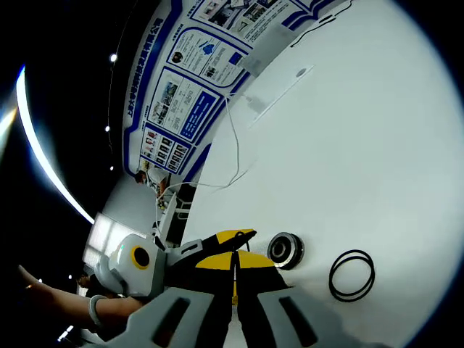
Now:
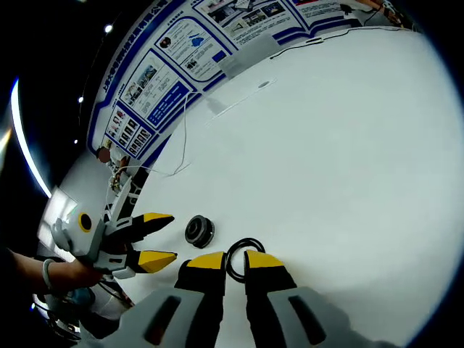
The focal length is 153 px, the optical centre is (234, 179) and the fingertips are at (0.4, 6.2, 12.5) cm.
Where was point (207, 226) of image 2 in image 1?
[297, 244]
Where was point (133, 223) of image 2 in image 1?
[204, 247]
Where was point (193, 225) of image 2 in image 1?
[278, 245]
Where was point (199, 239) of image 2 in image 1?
[290, 261]
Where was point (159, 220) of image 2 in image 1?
[239, 237]
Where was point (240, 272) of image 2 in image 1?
[346, 292]
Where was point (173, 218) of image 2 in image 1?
[255, 232]
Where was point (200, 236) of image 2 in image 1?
[291, 258]
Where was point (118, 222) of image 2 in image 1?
[182, 247]
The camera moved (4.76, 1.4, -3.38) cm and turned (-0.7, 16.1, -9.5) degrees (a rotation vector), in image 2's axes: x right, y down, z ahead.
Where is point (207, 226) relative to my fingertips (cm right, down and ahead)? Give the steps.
In image 1: (297, 244)
Lens distortion: too large to triangulate
Depth ≈ 18.7 cm
Right of the camera ≈ -3.6 cm
Down from the camera ≈ 6.0 cm
From the fingertips = (right, down, depth) - fingertips = (-3.6, 6.0, 18.7) - (0.4, 6.2, 12.5) = (-4.0, -0.2, 6.2) cm
Is that point where the fingertips would close? no
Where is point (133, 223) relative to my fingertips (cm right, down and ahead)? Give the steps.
In image 1: (204, 247)
Lens distortion: too large to triangulate
Depth ≈ 19.0 cm
Right of the camera ≈ -15.4 cm
Down from the camera ≈ 6.8 cm
From the fingertips = (right, down, depth) - fingertips = (-15.4, 6.8, 19.0) - (0.4, 6.2, 12.5) = (-15.8, 0.6, 6.5) cm
Is that point where the fingertips would close? no
